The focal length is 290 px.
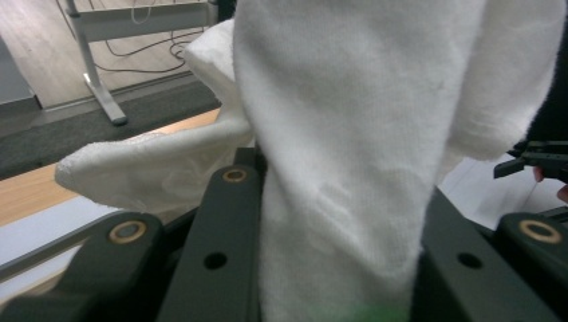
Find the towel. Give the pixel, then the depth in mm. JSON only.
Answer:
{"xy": [347, 154], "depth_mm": 63}

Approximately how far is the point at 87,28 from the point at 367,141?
1.74 meters

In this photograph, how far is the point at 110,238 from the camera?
6.1 cm

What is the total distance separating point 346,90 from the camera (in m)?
0.06

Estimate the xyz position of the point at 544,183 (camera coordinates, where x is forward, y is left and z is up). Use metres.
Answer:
(0.514, -0.464, -0.039)

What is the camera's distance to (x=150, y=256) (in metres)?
0.06

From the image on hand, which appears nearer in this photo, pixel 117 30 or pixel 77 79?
pixel 117 30

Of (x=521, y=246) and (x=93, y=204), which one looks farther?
(x=93, y=204)

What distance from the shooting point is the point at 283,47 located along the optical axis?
0.06 m

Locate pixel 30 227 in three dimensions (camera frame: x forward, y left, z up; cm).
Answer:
(31.7, 27.9, -7.3)

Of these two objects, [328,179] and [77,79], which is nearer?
[328,179]

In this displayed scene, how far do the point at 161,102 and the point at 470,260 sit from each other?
5.680 ft

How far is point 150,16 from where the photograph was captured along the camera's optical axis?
1.58 meters

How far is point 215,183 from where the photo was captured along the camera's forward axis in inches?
3.09

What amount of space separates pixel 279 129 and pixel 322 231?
24mm

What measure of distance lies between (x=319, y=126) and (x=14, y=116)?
5.814ft

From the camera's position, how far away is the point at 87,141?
1292mm

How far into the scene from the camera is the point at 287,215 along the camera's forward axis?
0.211 feet
